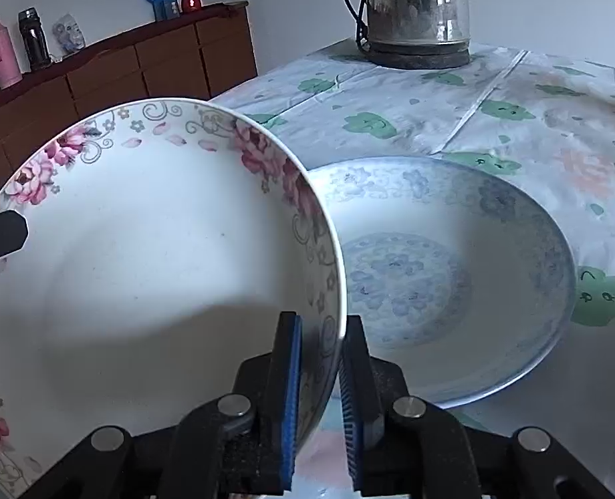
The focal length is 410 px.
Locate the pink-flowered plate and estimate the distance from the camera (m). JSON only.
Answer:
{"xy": [150, 281], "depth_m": 0.159}

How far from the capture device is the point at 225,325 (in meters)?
0.146

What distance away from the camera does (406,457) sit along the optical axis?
7.0 cm

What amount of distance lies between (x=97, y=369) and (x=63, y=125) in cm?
184.9

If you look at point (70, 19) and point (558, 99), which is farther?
point (70, 19)

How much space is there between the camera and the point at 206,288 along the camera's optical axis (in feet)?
0.506

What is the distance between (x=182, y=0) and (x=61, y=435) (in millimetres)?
2536

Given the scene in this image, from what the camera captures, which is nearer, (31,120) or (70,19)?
(31,120)

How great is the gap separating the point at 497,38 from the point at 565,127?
4.874ft

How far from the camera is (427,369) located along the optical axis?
165 millimetres

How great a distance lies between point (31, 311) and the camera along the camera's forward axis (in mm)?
154

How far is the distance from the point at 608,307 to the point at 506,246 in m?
0.069

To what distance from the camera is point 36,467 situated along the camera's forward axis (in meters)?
0.112

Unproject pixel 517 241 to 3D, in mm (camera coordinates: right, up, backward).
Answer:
(115, 3, -204)

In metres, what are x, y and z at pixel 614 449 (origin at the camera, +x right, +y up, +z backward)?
(0.125, -0.086, -0.119)

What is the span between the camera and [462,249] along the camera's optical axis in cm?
22.1

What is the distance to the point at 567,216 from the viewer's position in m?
0.234

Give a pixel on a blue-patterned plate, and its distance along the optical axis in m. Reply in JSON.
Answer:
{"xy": [443, 266], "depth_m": 0.213}

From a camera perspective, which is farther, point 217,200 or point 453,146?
point 453,146
